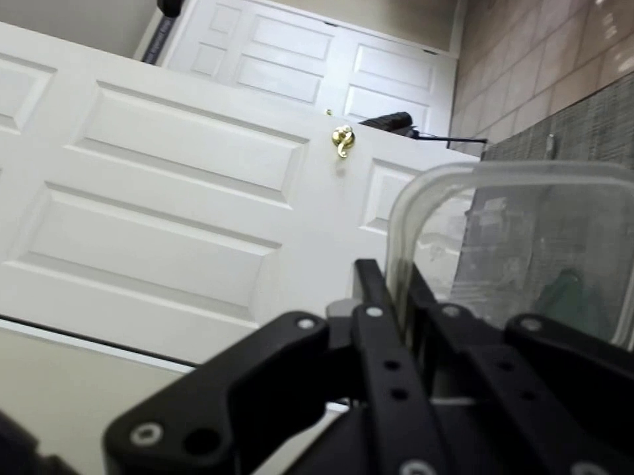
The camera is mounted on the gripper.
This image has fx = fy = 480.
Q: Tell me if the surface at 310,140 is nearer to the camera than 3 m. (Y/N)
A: Y
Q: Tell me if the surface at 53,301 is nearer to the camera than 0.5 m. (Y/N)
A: N
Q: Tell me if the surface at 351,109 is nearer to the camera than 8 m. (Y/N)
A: Y
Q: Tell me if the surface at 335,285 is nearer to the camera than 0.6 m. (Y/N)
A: N
